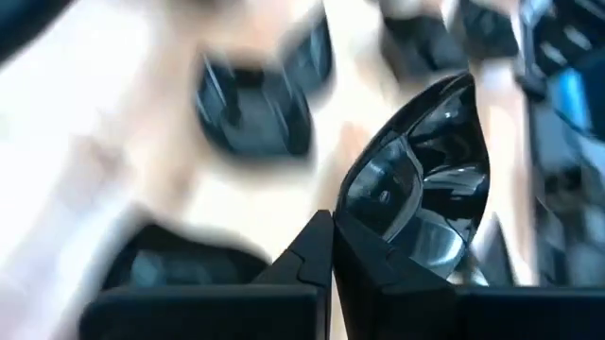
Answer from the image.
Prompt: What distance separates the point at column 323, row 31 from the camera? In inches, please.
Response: 11.2 in

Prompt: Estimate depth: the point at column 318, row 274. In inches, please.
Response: 2.5 in

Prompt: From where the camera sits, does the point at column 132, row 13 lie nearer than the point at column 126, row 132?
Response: nope

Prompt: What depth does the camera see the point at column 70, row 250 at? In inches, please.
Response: 7.0 in

